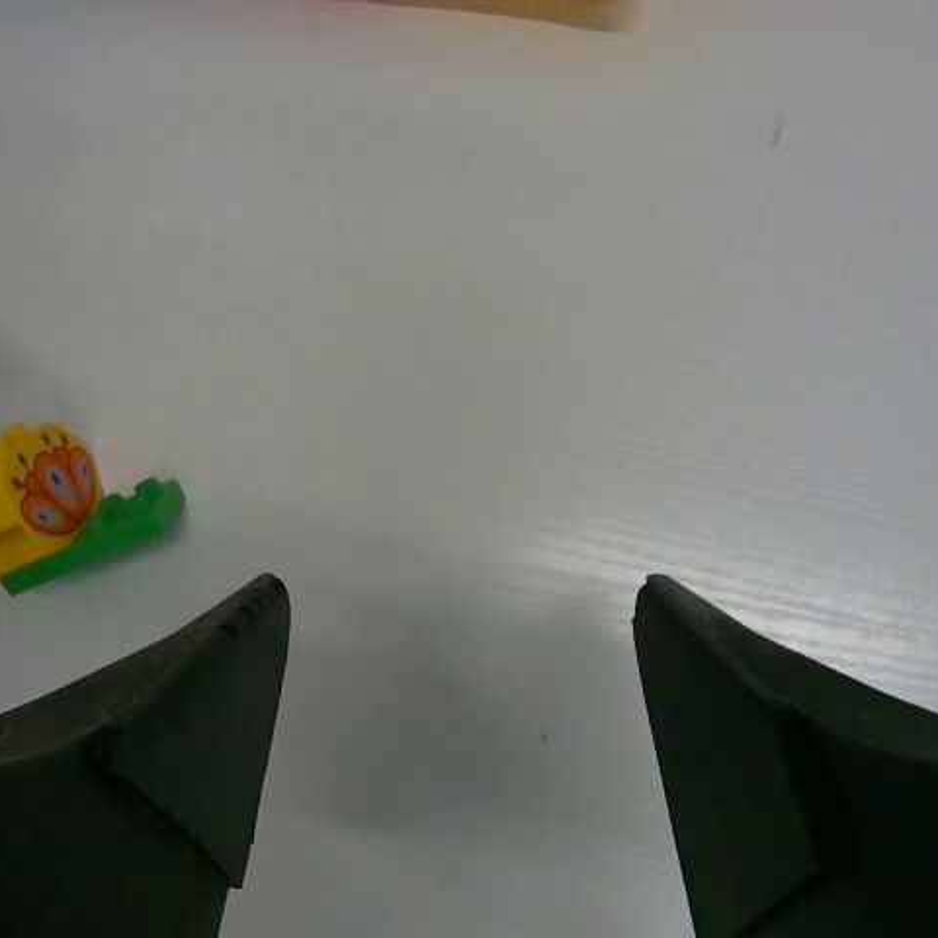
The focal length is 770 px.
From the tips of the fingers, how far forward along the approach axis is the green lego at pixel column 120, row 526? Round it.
It's 3 inches.

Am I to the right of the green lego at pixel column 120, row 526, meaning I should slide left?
yes

